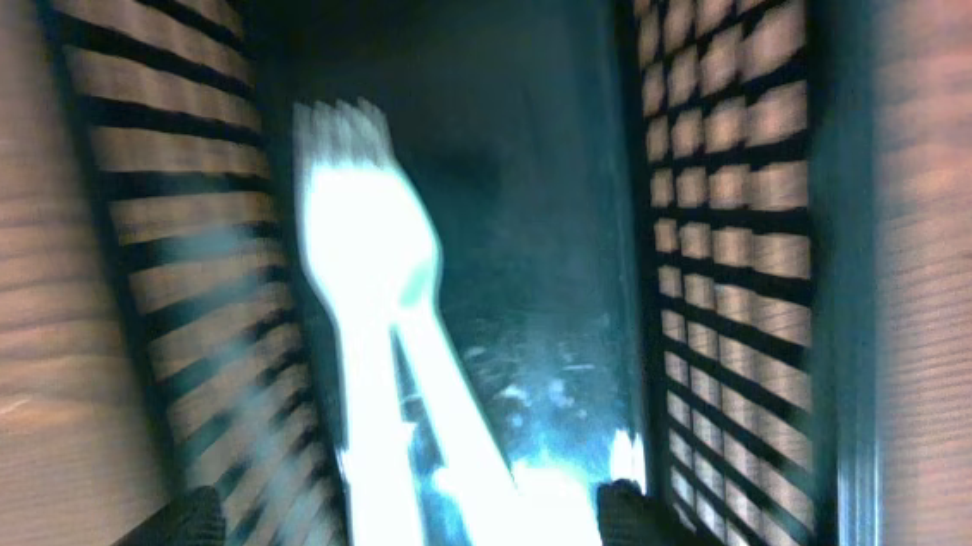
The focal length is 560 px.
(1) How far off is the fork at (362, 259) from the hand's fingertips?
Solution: 0.093 m
